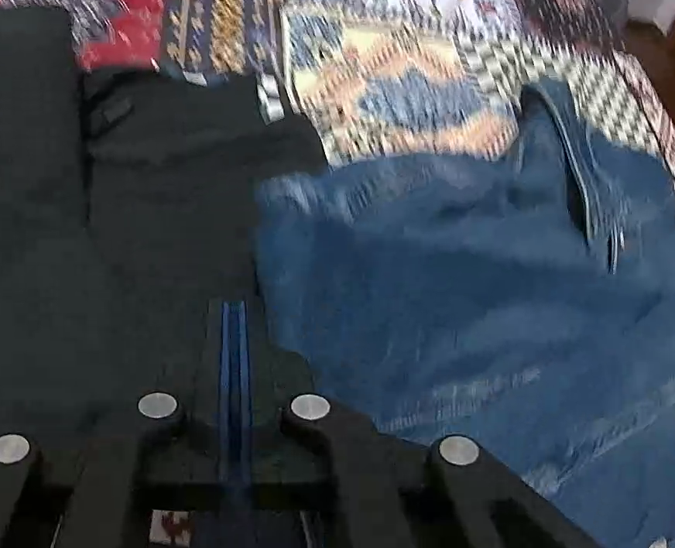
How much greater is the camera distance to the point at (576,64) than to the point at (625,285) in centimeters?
19.0 cm
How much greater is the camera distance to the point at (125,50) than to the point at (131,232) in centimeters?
7.9 cm
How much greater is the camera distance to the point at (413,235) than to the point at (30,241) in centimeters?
4.7 cm
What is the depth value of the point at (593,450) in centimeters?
20.3 cm
